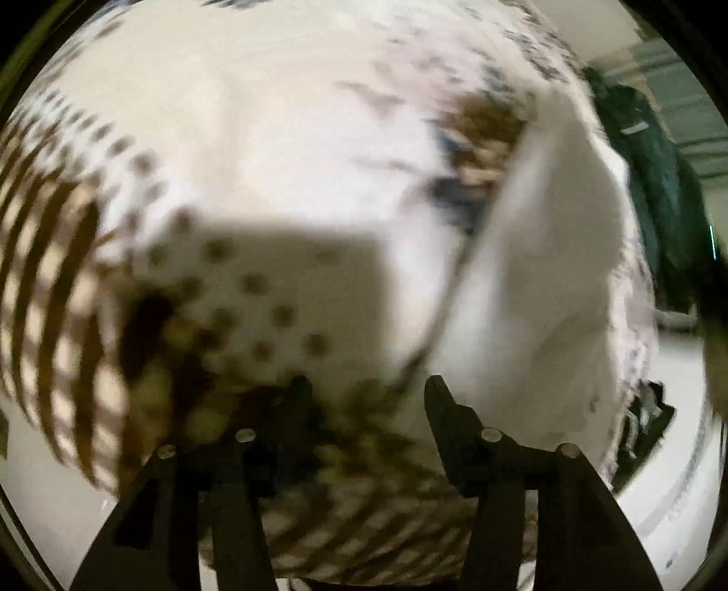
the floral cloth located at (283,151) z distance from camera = 109 millimeters
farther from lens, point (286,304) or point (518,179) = point (518,179)
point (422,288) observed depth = 142 millimeters
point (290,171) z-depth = 112 millimeters
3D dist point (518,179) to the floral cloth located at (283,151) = 173 millimeters
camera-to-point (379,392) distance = 130 millimeters
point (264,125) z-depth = 105 millimeters
